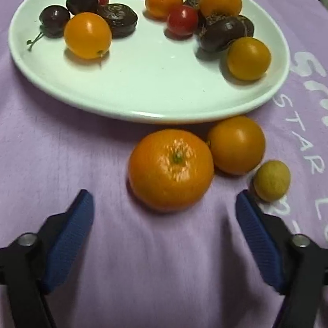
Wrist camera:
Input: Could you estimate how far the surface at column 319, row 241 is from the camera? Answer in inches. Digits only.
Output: 5.4
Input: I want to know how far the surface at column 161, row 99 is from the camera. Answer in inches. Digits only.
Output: 6.4
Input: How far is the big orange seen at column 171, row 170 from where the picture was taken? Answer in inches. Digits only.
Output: 4.4
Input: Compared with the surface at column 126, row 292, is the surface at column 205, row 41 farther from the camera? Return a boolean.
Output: True
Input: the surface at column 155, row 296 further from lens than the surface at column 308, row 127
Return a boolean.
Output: False
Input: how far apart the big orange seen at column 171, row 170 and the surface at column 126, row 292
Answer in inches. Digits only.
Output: 2.7
